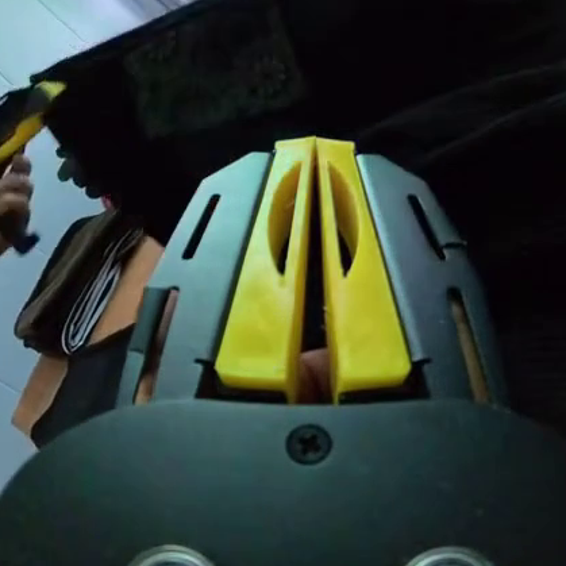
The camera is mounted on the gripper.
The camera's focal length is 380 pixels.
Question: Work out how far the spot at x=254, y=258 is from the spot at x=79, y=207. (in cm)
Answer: 206.4

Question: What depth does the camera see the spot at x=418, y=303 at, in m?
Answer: 0.074

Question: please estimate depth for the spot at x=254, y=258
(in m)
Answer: 0.084

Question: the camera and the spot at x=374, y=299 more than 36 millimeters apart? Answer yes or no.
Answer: yes

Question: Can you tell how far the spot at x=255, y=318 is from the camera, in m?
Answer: 0.075

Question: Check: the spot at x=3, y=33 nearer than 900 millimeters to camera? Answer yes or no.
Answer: no

